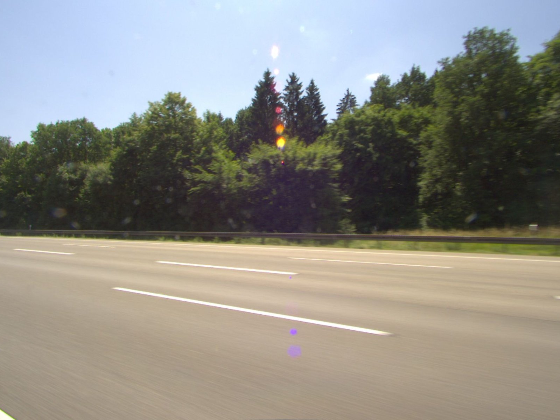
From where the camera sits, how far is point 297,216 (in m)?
28.0

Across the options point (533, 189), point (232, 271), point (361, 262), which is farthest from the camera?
point (533, 189)

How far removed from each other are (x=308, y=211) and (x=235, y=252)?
11523 mm

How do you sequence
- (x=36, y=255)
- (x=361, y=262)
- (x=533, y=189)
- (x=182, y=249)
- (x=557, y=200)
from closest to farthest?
(x=361, y=262) → (x=36, y=255) → (x=182, y=249) → (x=557, y=200) → (x=533, y=189)

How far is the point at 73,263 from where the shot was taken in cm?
1257

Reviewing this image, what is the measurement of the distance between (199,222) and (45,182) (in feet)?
87.2

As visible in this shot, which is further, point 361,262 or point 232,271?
point 361,262

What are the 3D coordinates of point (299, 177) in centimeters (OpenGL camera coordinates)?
(159, 246, -2755)

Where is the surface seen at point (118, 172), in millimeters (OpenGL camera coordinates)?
(-17949, 3997, -38335)

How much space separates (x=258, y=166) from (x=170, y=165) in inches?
417

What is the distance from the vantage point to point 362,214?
37.1 metres

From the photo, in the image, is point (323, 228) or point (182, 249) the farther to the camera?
point (323, 228)

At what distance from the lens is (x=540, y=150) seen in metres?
26.8

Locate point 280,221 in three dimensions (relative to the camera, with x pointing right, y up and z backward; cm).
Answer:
(4, -93, -2872)

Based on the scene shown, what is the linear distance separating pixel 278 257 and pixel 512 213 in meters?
23.2

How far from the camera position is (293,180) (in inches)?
1062

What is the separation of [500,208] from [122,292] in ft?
103

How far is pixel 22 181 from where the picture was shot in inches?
1934

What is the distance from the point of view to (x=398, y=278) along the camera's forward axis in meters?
9.04

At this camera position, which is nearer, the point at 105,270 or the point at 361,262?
the point at 105,270

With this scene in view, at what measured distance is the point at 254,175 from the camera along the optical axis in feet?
95.6

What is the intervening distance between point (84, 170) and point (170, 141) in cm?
1746

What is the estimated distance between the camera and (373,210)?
3728cm
